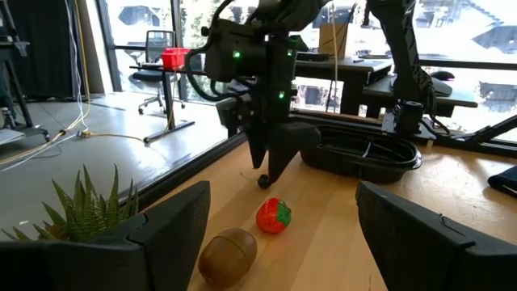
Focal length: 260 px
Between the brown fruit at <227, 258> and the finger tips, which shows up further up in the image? the finger tips
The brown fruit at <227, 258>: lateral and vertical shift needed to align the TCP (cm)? left: 4.3 cm, then down: 13.2 cm
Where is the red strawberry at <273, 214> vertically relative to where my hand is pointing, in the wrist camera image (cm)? down: 13.7 cm
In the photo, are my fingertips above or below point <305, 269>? above
